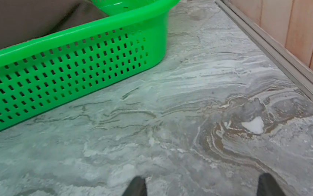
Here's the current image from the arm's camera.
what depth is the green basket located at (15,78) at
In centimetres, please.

About 25.4 centimetres.

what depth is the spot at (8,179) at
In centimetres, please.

About 26.8 centimetres.

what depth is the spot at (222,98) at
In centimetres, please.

About 27.3 centimetres.

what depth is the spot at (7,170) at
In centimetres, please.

About 27.3 centimetres.

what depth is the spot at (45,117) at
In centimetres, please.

About 30.9 centimetres.

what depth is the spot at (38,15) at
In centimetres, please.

About 28.0 centimetres.

